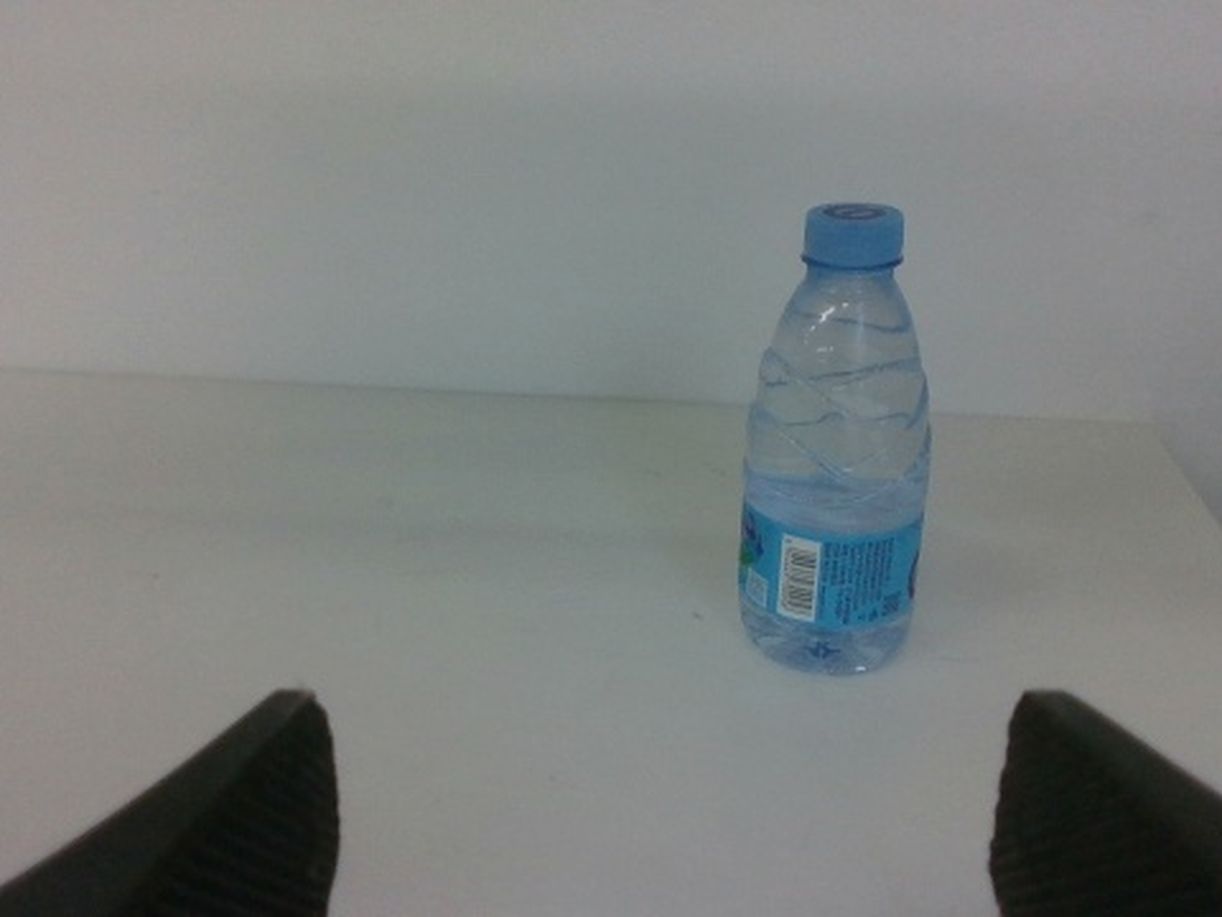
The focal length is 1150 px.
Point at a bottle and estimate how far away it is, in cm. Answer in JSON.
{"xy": [836, 454], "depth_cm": 38.2}
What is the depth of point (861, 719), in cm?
39.4
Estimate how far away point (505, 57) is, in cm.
57.6
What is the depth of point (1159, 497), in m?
0.547
